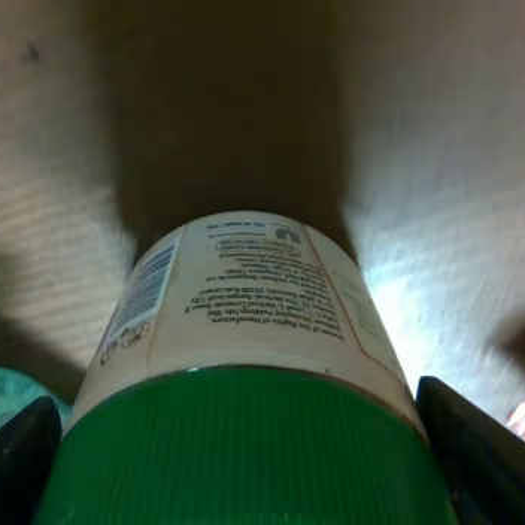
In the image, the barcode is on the left.
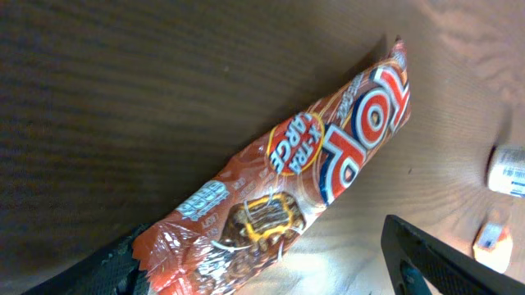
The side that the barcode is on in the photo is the right.
